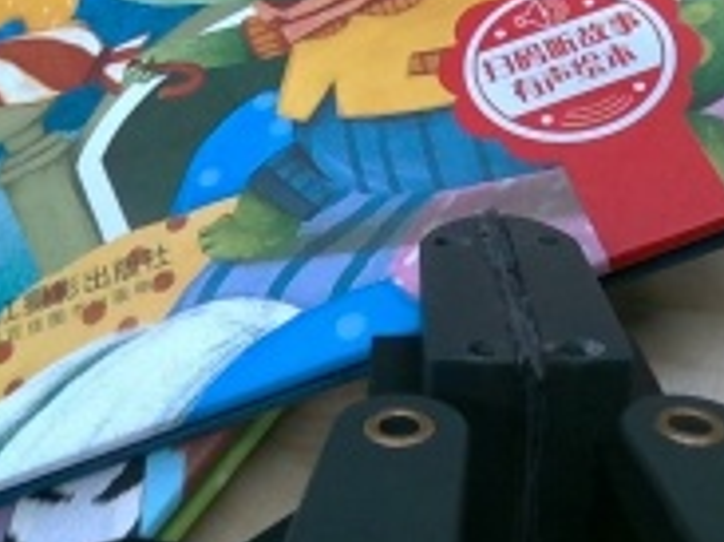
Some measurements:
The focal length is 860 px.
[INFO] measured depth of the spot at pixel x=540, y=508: 0.07 metres.
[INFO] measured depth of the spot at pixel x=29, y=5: 0.17 metres.
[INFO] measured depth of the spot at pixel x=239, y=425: 0.11 metres.
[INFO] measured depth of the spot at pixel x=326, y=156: 0.12 metres.
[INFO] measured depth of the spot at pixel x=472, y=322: 0.08 metres.
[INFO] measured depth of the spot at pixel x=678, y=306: 0.13 metres.
